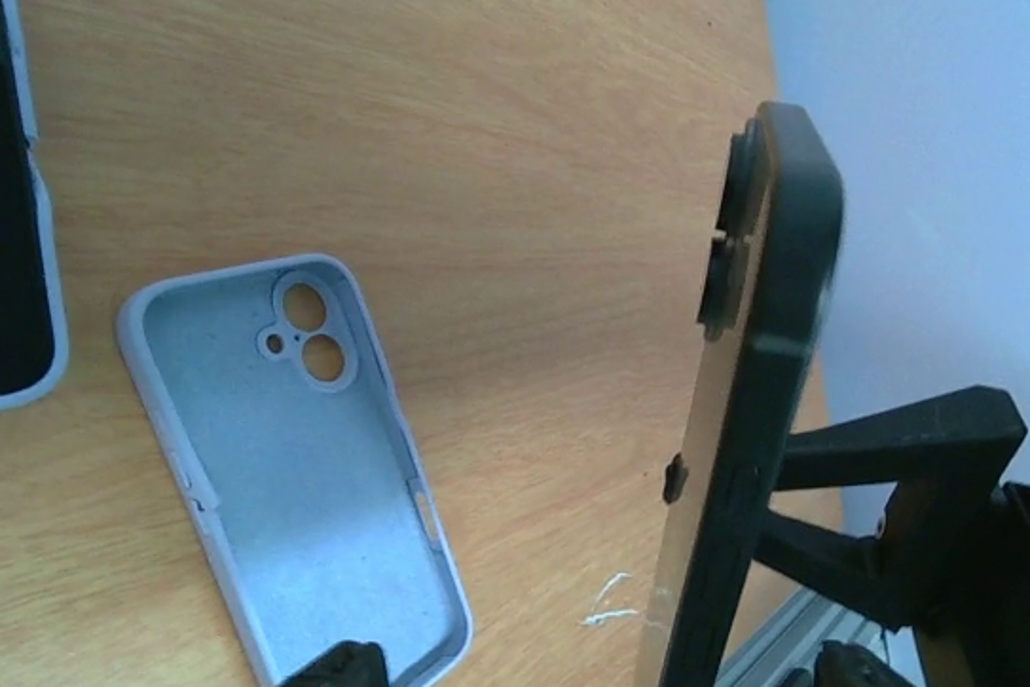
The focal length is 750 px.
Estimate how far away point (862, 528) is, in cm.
65.7
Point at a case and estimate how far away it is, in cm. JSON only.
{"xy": [294, 465], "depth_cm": 23.5}
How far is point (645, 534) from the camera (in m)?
0.403
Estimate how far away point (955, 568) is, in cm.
18.1
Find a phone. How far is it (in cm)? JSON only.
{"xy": [29, 323], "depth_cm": 17.3}
